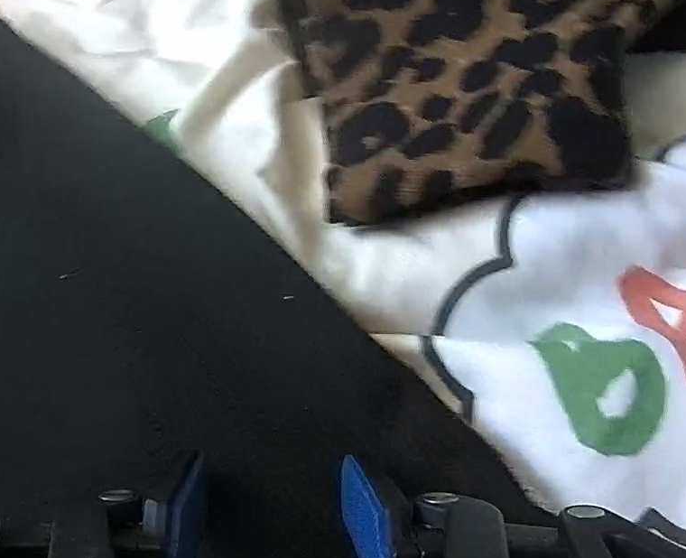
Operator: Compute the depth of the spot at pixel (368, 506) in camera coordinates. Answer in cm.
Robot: 10.5 centimeters
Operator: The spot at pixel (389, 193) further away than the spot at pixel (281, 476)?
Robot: yes
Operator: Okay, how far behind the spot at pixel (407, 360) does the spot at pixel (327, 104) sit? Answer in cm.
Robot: 4.8 centimeters
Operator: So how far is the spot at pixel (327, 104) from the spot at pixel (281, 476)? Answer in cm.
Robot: 12.7 centimeters
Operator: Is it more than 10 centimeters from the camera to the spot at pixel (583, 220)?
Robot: yes
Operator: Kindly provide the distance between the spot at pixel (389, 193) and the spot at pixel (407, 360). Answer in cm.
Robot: 4.7 centimeters
